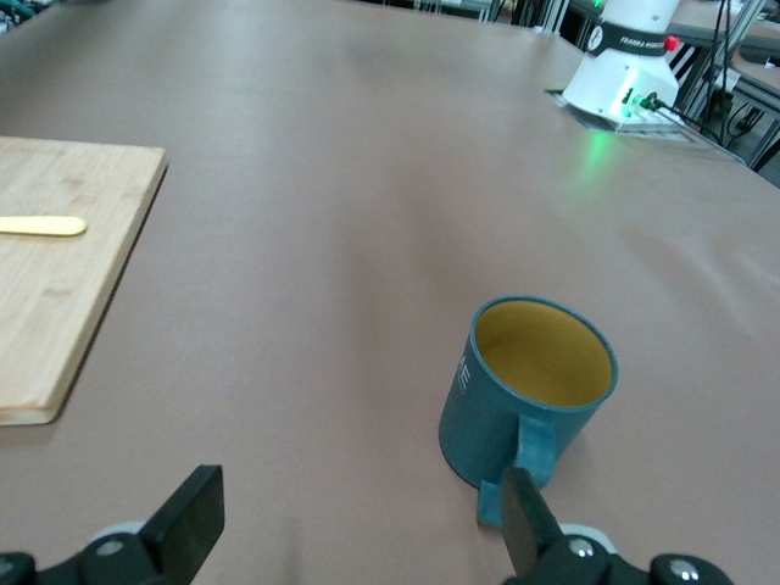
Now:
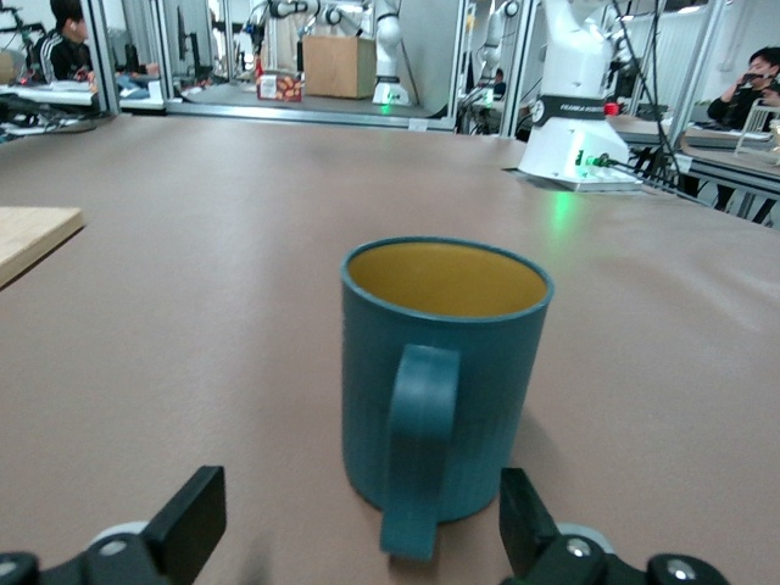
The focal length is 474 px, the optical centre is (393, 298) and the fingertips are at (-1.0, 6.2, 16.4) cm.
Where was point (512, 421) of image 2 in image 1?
[570, 445]
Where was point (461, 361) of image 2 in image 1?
[554, 427]
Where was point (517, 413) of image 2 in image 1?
[571, 441]
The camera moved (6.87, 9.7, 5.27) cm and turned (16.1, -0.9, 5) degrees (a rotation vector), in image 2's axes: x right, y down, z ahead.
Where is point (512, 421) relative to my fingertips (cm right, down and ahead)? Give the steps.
In image 1: (570, 445)
Lens distortion: small
Without the rotation = (570, 445) rotated by (-16.1, 0.9, -5) degrees = (624, 591)
Shift in y = 591 − 421 = 170 px
Pixels from centre = 591 − 298 = 293 px
Depth = (focal length × move down − pixels from centre × move ahead) ÷ shift = (474 × 9.7 − 293 × 5.27) ÷ 170 = (4597.8 − 1544.11) ÷ 170 = 3053.69 ÷ 170 = 18.0 cm
Right of the camera = (x − centre x) × depth ÷ focal length = (512 − 393) × 18.0 ÷ 474 = 4.5 cm
Down from the camera = (y − centre y) × depth ÷ focal length = (421 − 298) × 18.0 ÷ 474 = 4.7 cm
From the fingertips = (right, down, depth) − fingertips = (4.5, 4.7, 18.0) − (-1.0, 6.2, 16.4) = (5.5, -1.5, 1.6) cm
Would the fingertips close on that exact spot? no
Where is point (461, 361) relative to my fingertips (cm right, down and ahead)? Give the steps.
In image 1: (554, 427)
Lens distortion: small
Without the rotation = (554, 427) rotated by (-16.1, 0.9, -5) degrees = (601, 570)
Shift in y = 570 − 361 = 209 px
Pixels from centre = 570 − 298 = 272 px
Depth = (focal length × move down − pixels from centre × move ahead) ÷ shift = (474 × 9.7 − 272 × 5.27) ÷ 209 = (4597.8 − 1433.44) ÷ 209 = 3164.36 ÷ 209 = 15.1 cm
Right of the camera = (x − centre x) × depth ÷ focal length = (461 − 393) × 15.1 ÷ 474 = 2.2 cm
Down from the camera = (y − centre y) × depth ÷ focal length = (361 − 298) × 15.1 ÷ 474 = 2.0 cm
From the fingertips = (right, down, depth) − fingertips = (2.2, 2.0, 15.1) − (-1.0, 6.2, 16.4) = (3.2, -4.2, -1.3) cm
Would the fingertips close on that exact spot? no
